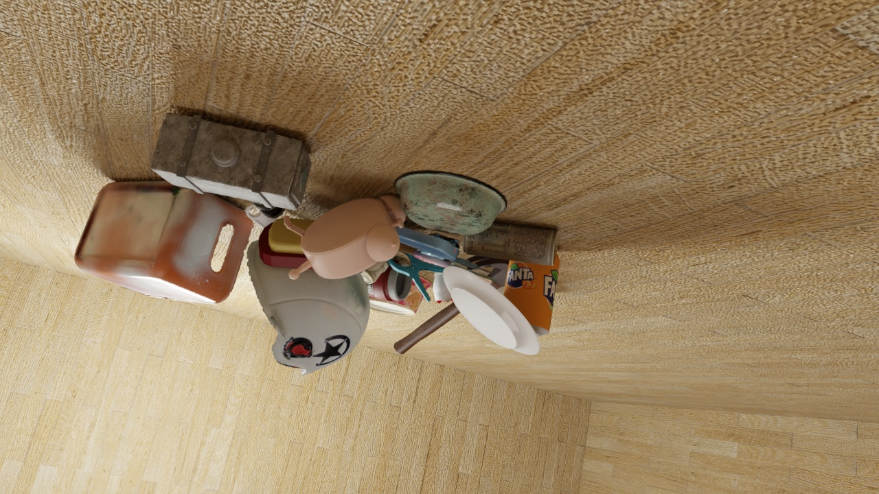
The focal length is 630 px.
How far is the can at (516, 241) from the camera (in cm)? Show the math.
Edges: (463, 236), (555, 247)
Physical size across the view ≈ 13.7 cm
Size in pixels = √((555 − 463)² + (247 − 236)²) = 93 px
Depth = focal length × physical size ÷ size in pixels = 630 × 13.7 ÷ 93 = 92.8 cm
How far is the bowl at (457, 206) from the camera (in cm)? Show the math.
Edges: (394, 186), (506, 206)
Physical size across the view ≈ 15.6 cm
Size in pixels = √((506 − 394)² + (206 − 186)²) = 114 px
Depth = focal length × physical size ÷ size in pixels = 630 × 15.6 ÷ 114 = 86.2 cm
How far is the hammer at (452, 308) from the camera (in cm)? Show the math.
Edges: (394, 344), (506, 266)
Physical size across the view ≈ 25.4 cm
Size in pixels = √((506 − 394)² + (344 − 266)²) = 136 px
Depth = focal length × physical size ÷ size in pixels = 630 × 25.4 ÷ 136 = 117.7 cm
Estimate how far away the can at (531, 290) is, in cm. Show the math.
Edges: (554, 255), (542, 334)
Physical size across the view ≈ 12.6 cm
Size in pixels = √((554 − 542)² + (334 − 255)²) = 80 px
Depth = focal length × physical size ÷ size in pixels = 630 × 12.6 ÷ 80 = 99.2 cm
